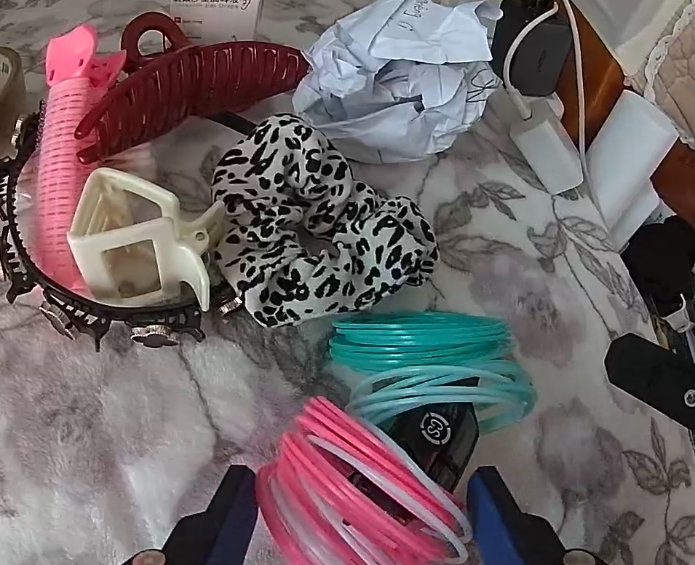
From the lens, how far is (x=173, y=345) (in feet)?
0.49

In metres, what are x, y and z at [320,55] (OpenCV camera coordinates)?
(-0.012, -0.100, 0.178)

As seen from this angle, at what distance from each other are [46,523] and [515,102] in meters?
0.32

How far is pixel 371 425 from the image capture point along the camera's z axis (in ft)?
0.37

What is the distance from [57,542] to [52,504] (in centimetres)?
1.3

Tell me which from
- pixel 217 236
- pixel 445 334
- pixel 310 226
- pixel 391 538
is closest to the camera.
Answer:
pixel 391 538

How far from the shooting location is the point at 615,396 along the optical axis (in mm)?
198

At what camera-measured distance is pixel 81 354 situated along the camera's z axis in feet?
0.46

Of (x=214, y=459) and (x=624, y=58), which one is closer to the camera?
(x=214, y=459)

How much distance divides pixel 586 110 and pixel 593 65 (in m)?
0.04

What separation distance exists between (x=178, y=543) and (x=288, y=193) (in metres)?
0.13

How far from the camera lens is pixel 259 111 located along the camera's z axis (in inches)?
9.01

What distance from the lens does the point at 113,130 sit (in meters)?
0.14

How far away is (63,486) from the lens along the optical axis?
0.12 metres

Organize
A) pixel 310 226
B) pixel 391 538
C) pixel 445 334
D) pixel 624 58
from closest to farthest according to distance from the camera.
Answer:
pixel 391 538, pixel 445 334, pixel 310 226, pixel 624 58

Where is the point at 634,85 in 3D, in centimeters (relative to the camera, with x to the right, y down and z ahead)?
(20.5, -15.6, 25.7)

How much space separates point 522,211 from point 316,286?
16.0 centimetres

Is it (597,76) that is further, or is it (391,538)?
(597,76)

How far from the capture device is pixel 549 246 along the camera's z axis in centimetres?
24.1

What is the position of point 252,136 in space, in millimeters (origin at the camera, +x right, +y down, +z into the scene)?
(-36, -57, 164)

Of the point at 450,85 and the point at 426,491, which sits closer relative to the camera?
the point at 426,491

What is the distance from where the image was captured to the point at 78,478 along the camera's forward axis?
11.8 cm

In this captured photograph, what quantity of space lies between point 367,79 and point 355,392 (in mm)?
128
